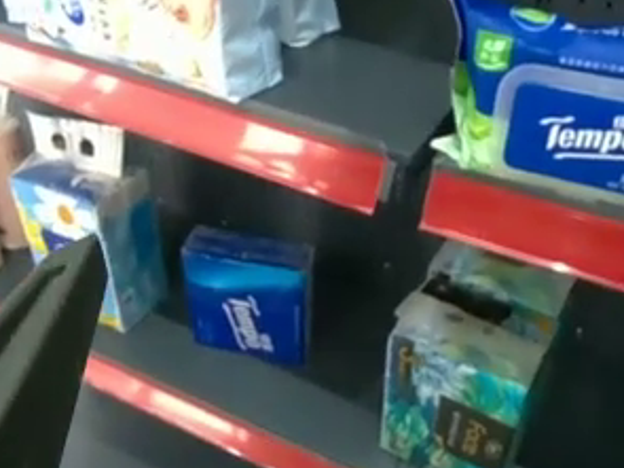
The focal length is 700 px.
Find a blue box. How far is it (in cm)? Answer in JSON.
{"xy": [246, 295], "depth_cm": 83.8}
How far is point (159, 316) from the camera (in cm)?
97.2
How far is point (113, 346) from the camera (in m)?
0.94
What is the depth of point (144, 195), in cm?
87.2
